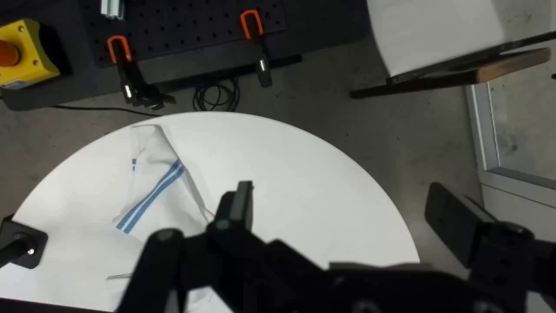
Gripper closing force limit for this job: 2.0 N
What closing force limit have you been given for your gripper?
2.0 N
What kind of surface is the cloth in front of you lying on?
The cloth is lying on a white table top with a rounded edge.
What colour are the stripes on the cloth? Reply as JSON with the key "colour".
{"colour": "blue"}
What distance is the pegboard seen at column 186, row 30 from the camera at, in mm? Just the number.
494
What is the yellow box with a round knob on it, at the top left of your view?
It looks like an emergency stop button.
